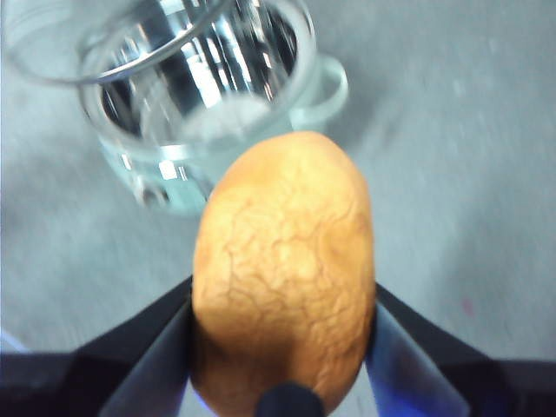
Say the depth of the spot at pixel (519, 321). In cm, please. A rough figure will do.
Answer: 35cm
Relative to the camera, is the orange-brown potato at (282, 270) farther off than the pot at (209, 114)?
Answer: no
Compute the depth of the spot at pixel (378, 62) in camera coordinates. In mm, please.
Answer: 529mm
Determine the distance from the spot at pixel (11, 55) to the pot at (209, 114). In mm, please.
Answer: 422mm
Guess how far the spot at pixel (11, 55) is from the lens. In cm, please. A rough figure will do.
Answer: 65cm
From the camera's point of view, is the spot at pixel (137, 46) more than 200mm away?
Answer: yes
